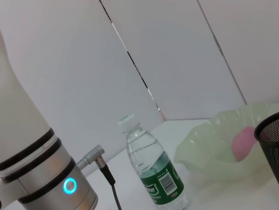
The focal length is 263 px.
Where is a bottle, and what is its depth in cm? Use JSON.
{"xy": [150, 170], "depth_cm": 41.6}
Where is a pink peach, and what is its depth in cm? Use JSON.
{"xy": [243, 142], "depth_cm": 44.8}
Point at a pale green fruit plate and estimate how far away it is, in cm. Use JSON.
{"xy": [209, 151], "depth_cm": 54.0}
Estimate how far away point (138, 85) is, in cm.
94.5
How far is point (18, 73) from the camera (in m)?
0.785
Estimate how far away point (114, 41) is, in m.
0.910
